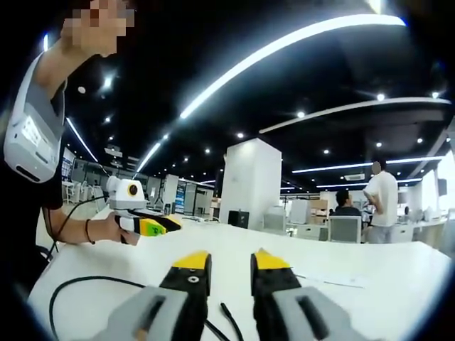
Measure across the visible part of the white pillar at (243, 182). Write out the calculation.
Real size ≈ 135.2 cm
Edge pixels: (223, 180), (280, 186)
Size in pixels = √((280 - 223)² + (186 - 180)²) = 57 px
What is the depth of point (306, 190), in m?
5.034
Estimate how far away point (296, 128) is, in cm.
294.3
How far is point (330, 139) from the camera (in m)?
2.958
